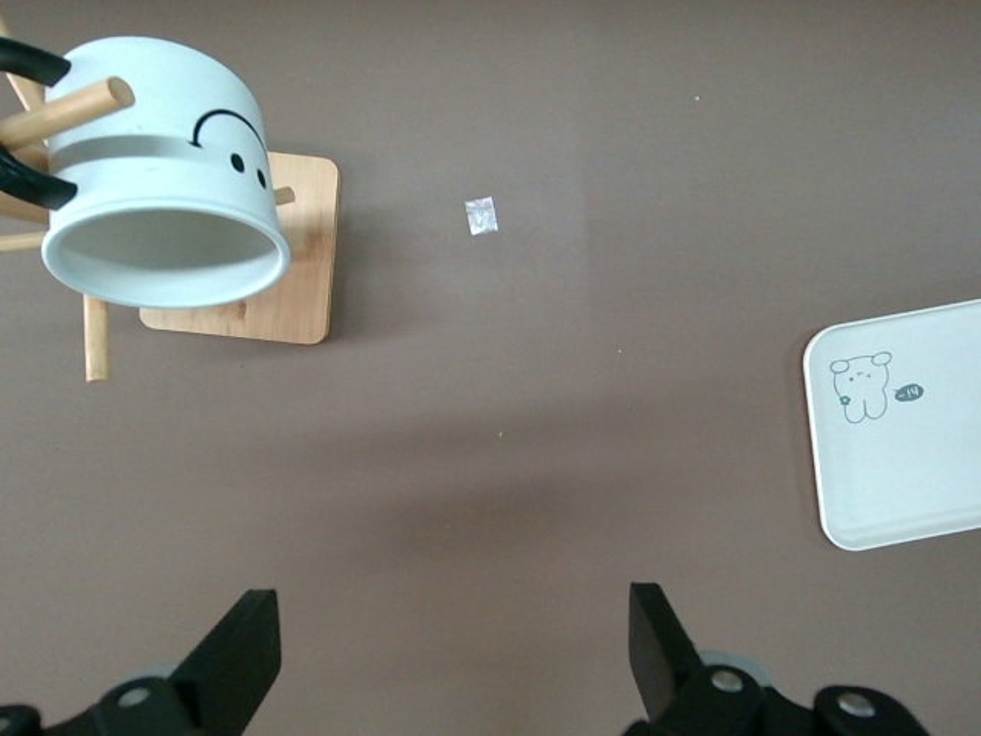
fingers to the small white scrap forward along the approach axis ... 38.2cm
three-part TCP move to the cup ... 12.1cm left / 13.7cm up / 8.0cm forward
